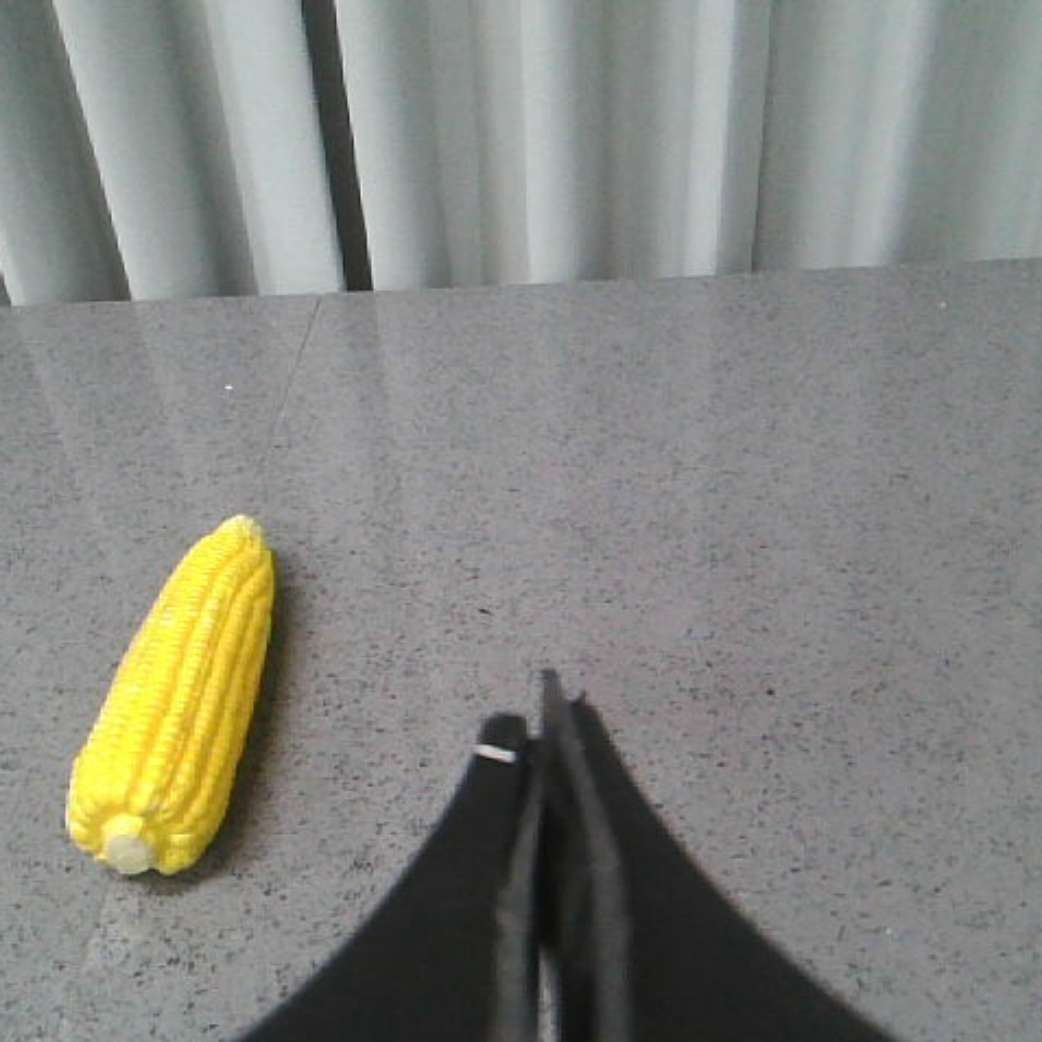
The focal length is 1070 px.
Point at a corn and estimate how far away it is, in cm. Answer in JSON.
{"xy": [156, 763], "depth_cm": 34.4}
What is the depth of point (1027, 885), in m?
0.35
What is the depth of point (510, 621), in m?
0.46
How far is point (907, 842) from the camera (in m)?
0.36
